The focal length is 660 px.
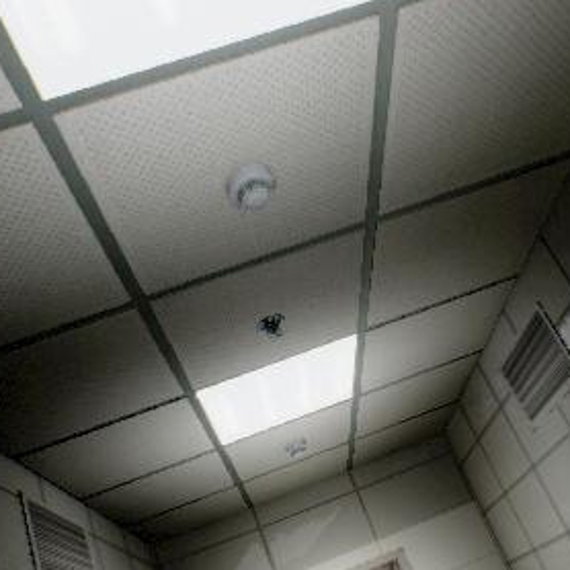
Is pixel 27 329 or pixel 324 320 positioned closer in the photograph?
pixel 27 329

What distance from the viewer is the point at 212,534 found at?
5.98 meters

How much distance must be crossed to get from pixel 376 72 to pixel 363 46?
136 mm

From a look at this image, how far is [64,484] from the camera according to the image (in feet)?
12.9

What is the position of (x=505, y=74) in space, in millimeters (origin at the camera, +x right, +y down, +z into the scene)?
(761, -702, 2355)

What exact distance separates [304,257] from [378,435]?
311 centimetres

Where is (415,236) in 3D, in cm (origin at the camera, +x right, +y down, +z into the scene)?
(60, -20, 302)

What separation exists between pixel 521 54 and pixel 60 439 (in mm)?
2793

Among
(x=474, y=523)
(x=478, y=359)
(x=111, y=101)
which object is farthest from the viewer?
(x=474, y=523)

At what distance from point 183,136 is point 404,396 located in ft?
10.9

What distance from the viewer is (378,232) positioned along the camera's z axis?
2880 millimetres

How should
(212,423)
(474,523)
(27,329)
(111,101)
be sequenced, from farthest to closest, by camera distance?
(474,523), (212,423), (27,329), (111,101)

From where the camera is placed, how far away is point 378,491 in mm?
6082

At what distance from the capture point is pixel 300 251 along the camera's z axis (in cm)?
278

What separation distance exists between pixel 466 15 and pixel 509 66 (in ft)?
1.11

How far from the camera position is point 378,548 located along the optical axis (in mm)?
5798

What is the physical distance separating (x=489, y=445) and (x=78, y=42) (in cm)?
448

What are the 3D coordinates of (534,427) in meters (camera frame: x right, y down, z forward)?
(1.65, 0.95, 4.20)

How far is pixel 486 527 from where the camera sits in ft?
19.1

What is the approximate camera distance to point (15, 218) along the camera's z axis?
208 cm

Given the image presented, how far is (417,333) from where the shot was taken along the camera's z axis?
3947 millimetres
